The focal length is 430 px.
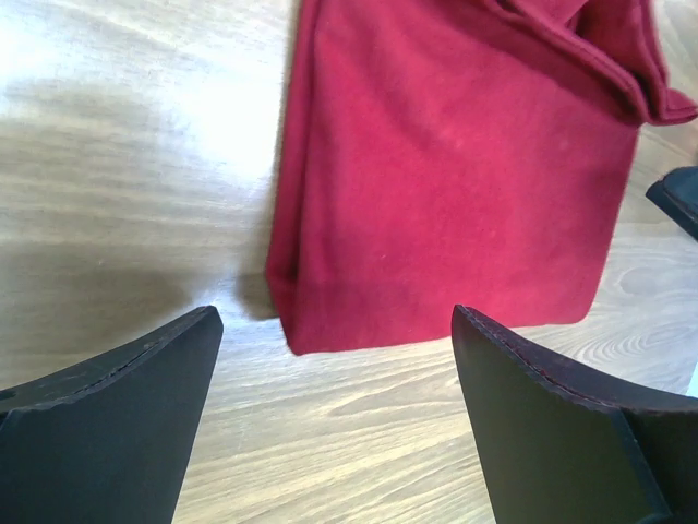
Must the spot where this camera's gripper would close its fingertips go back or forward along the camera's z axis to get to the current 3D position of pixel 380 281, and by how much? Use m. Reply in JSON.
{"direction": "forward", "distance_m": 0.045}

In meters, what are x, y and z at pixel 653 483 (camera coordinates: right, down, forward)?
(0.040, 0.029, 0.056)

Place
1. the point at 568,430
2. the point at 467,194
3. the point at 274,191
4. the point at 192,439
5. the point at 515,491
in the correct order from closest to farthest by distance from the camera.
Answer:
the point at 568,430 < the point at 515,491 < the point at 192,439 < the point at 274,191 < the point at 467,194

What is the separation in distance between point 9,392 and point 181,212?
0.275 feet

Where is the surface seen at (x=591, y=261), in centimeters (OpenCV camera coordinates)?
(16.8, -0.5, 29.7)

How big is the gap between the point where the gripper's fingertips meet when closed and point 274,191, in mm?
56

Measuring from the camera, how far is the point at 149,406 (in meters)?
0.10

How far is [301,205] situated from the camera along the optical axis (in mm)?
173

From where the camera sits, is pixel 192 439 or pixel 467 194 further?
pixel 467 194

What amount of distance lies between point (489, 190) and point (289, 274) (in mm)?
116

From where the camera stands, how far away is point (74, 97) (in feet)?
0.41

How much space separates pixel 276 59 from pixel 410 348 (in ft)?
0.53

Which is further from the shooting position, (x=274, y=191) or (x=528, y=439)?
(x=274, y=191)

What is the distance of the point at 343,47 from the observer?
159 mm

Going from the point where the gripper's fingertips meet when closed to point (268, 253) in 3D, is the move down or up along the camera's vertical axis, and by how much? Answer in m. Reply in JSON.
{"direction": "up", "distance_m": 0.022}

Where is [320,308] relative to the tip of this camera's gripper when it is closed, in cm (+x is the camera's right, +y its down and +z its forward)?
(-0.8, 0.1, 3.1)

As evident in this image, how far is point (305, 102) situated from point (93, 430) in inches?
5.12

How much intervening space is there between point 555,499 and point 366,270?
4.84 inches

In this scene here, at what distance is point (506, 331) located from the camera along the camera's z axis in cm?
11.7

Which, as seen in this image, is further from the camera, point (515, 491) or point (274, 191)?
point (274, 191)

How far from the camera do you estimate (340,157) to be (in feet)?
0.56

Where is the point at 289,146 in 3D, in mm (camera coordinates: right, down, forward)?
(-24, -47, 165)

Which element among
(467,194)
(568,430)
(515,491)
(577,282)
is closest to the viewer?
(568,430)

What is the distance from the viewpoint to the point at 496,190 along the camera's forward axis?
0.741ft

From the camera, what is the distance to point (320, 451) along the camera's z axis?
0.22 m

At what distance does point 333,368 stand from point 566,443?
0.481ft

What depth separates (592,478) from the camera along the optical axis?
0.216 feet
